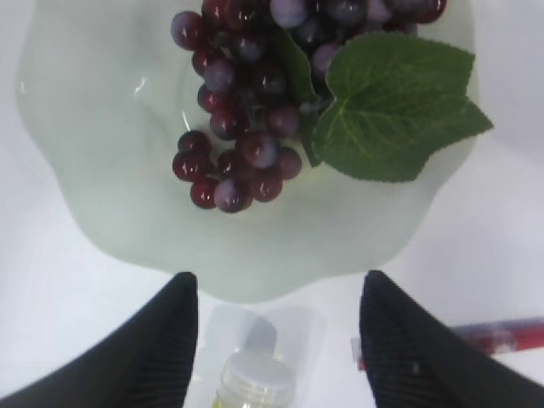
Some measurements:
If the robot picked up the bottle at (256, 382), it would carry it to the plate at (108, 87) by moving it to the left in the frame.
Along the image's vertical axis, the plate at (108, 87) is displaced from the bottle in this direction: up.
